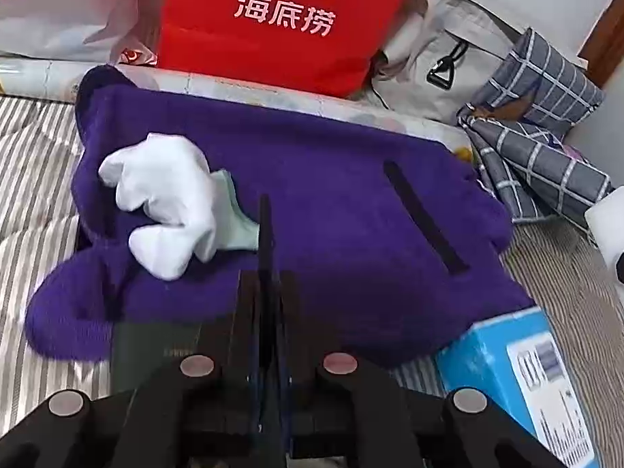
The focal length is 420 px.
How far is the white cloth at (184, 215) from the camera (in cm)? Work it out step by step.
Physical size ≈ 8.0 cm
Edges: (150, 133), (204, 261)
Size in pixels = sqrt((204 - 150)^2 + (261 - 133)^2) = 139 px
Distance = focal length * physical size / size in pixels = 420 * 8.0 / 139 = 24.2 cm
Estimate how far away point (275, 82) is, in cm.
43.7
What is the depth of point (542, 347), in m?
0.239
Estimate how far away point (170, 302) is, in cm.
25.1
